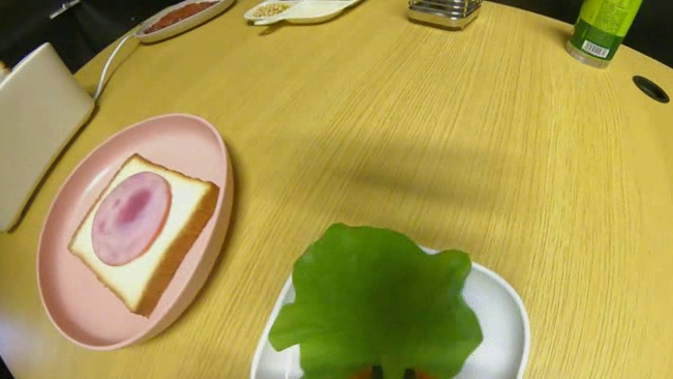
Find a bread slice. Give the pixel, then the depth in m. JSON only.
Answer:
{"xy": [182, 208], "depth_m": 0.223}

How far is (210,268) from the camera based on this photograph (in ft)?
0.662

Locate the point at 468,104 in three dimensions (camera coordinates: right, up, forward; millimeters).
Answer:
(110, 89, 271)

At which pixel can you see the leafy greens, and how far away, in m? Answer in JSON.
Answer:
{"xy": [374, 301], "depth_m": 0.159}

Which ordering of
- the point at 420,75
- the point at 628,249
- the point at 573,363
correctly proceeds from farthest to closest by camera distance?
the point at 420,75, the point at 628,249, the point at 573,363

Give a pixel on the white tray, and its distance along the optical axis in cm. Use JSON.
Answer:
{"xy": [503, 333], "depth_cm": 15.2}

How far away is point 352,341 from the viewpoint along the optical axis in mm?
150

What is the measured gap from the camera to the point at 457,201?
21.5 cm

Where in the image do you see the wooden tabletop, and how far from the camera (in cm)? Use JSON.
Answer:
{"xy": [534, 167], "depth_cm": 22.3}

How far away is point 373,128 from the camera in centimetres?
26.7

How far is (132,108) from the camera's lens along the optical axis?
0.372 m

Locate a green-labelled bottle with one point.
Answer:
[606,10]

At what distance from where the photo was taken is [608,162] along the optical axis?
217 millimetres

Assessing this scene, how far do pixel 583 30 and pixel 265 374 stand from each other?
48.4 cm

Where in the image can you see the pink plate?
(85,308)

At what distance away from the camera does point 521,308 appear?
154 millimetres

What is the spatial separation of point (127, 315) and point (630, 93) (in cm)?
54.8

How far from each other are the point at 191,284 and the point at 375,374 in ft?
0.409

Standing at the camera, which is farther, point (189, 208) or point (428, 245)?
point (189, 208)

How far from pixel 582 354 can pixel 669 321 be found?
0.086 metres

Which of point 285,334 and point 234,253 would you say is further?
point 234,253

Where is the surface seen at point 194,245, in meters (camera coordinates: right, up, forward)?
(-0.100, -0.040, 0.219)

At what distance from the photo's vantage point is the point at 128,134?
279 mm
